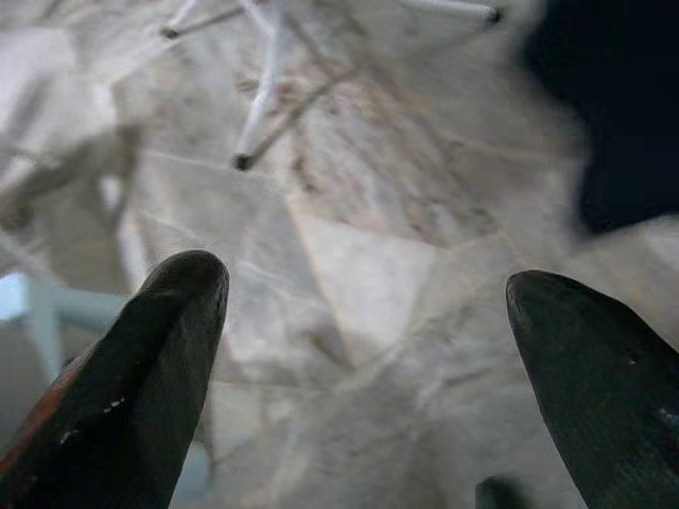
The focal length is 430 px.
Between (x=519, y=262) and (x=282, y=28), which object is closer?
(x=519, y=262)

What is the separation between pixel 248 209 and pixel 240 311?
20.2 centimetres

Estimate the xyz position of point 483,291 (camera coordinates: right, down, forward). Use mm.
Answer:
(220, 61, 685)

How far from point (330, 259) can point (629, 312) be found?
2.285 ft

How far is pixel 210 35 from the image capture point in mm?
1058

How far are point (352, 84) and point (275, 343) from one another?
0.544 metres

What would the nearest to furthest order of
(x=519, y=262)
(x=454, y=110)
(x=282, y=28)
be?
(x=519, y=262)
(x=454, y=110)
(x=282, y=28)

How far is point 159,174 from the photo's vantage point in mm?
923

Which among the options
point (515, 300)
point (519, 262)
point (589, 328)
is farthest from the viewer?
point (519, 262)

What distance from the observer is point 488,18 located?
861mm

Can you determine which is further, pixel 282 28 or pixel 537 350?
pixel 282 28

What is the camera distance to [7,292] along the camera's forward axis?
54.8 cm

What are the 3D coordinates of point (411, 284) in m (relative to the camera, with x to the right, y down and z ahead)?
(0.110, 0.053, 0.716)

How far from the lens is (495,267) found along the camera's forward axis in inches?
27.40

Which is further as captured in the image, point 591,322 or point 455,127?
point 455,127

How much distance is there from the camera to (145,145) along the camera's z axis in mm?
966

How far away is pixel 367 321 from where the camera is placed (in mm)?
710

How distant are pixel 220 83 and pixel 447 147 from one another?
54.4 centimetres

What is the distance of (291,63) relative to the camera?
95.4cm

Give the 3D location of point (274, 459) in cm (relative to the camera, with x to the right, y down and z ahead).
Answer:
(-10.9, 32.3, 67.1)

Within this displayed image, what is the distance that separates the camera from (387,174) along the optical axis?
0.805 metres

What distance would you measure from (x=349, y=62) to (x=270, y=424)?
2.392 ft

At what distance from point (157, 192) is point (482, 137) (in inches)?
26.10
